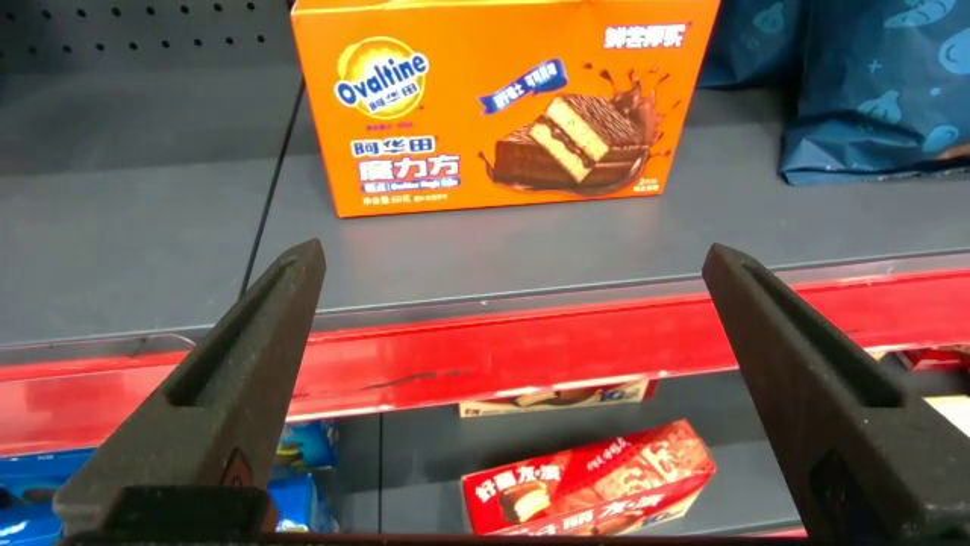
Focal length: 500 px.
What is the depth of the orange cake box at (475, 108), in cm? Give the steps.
Physical size ≈ 18.0 cm
Endpoints: (312, 108), (687, 108)
Apparent size = 687 - 312 = 375 px
Distance = focal length × physical size / apparent size = 500 × 18.0 / 375 = 24.0 cm
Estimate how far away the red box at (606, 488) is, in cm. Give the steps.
Physical size ≈ 24.7 cm
Endpoints: (471, 523), (712, 461)
Apparent size = √((712 - 471)² + (523 - 461)²) = 249 px
Distance = focal length × physical size / apparent size = 500 × 24.7 / 249 = 49.6 cm
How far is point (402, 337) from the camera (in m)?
0.22
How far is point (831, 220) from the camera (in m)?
0.26
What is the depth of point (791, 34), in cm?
34.1
